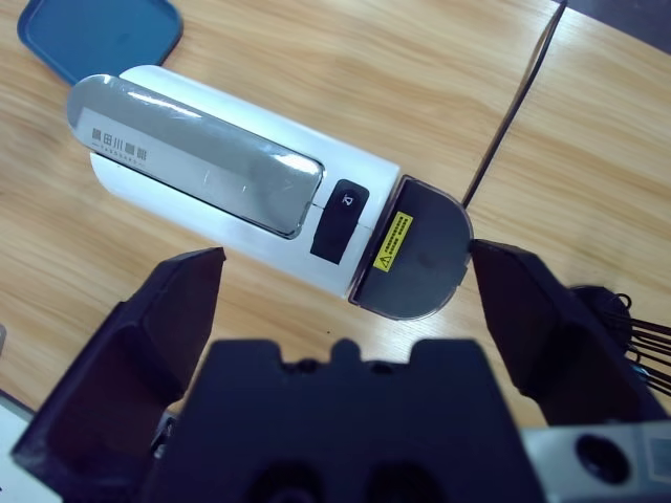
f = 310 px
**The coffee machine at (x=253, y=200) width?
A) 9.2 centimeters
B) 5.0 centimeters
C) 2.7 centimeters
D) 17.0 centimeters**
A) 9.2 centimeters

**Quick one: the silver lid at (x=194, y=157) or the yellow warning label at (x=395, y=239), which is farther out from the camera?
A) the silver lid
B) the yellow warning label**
B) the yellow warning label

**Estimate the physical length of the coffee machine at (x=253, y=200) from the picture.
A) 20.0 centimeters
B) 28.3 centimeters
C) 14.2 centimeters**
B) 28.3 centimeters

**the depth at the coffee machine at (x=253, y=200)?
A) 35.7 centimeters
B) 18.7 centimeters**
B) 18.7 centimeters

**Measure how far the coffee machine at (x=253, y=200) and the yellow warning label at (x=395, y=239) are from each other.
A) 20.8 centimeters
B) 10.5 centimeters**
B) 10.5 centimeters

